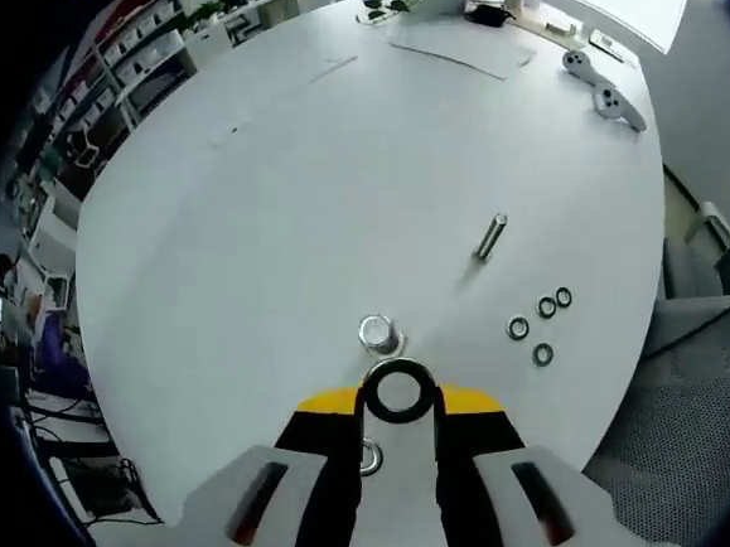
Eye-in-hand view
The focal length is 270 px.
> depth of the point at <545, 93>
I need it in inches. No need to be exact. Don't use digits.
eleven inches
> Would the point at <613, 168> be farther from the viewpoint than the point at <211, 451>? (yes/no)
yes
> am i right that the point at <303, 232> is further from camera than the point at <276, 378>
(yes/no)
yes
